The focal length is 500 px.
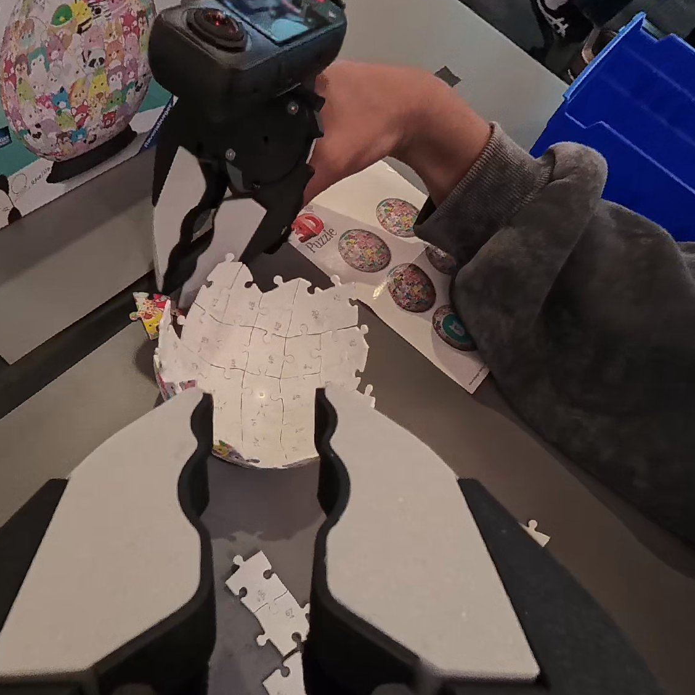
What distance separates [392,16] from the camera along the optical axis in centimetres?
64.4

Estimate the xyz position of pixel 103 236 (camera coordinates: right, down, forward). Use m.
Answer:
(-0.179, -0.079, 0.353)

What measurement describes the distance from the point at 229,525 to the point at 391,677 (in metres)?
0.24

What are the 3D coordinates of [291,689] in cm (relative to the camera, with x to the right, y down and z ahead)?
(-3.1, 18.8, 24.4)

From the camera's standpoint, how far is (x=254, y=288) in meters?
0.32

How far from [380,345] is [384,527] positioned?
12.45 inches

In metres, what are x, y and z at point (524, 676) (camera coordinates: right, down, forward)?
(0.022, 0.041, 0.060)

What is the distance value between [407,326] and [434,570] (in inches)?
13.60

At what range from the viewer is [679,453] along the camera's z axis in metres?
0.38

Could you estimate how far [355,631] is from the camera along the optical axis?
2.47 inches

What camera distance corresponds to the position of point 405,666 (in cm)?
5.9

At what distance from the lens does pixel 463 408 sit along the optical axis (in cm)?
39.4

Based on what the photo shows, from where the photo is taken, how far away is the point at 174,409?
108 millimetres

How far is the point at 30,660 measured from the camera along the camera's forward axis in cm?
5.1

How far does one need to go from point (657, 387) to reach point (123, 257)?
1.251 feet

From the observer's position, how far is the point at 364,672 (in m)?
0.06

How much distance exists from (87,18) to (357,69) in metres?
0.16
